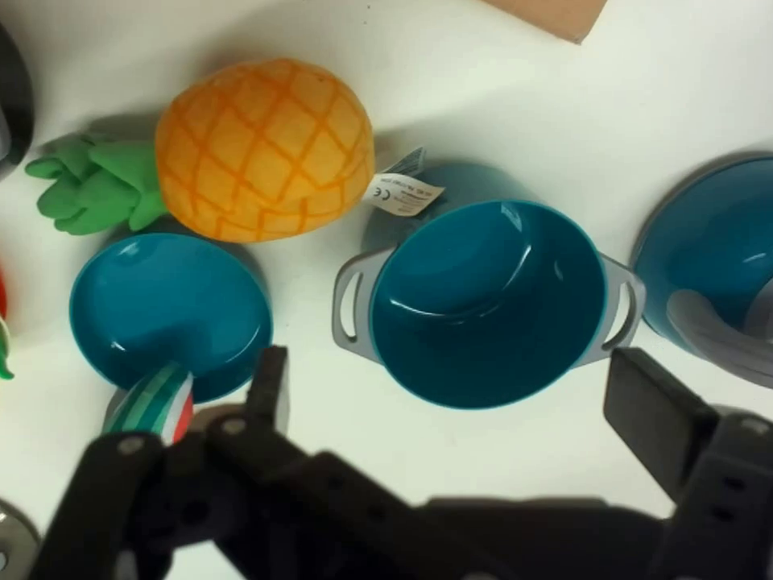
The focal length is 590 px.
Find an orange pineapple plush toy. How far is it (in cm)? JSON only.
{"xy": [266, 147], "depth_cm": 23.7}
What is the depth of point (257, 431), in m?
0.115
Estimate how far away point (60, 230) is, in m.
0.304
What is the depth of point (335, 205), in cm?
26.3
